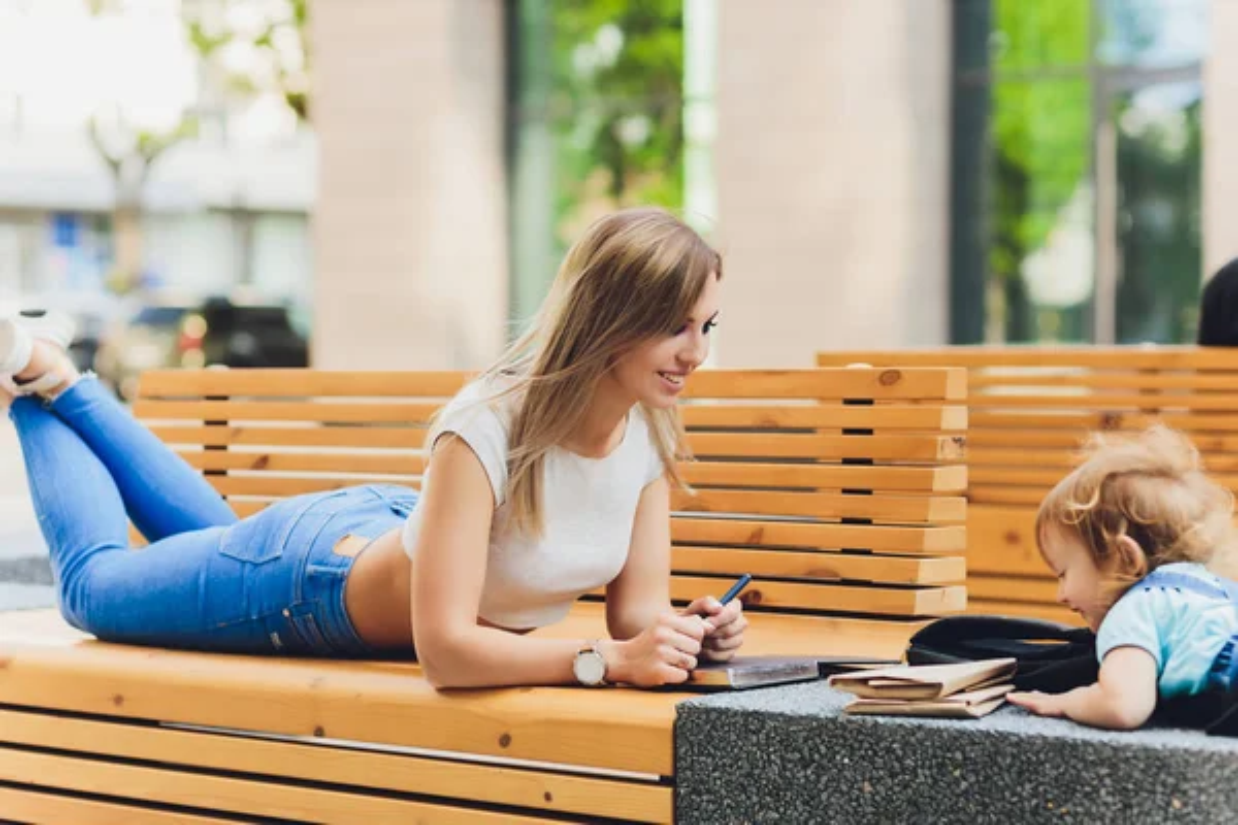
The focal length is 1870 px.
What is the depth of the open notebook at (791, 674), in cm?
340.2
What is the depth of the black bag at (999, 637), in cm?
337.1
